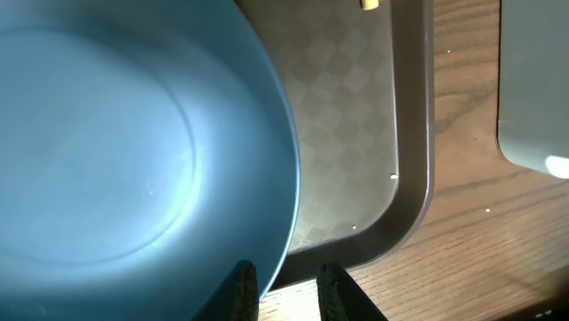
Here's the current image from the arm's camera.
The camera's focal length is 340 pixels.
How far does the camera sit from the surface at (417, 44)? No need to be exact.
Around 173 mm.

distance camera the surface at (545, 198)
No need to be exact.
Around 235 mm.

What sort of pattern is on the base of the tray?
A checkered pattern

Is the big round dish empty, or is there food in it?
The part of the dish in view looks empty.

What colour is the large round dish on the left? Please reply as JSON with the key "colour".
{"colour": "blue"}

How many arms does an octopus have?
An octopus has eight arms.

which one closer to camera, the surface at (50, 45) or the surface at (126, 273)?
The surface at (50, 45).

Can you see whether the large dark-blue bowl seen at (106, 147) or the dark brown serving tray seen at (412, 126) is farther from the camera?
The dark brown serving tray.

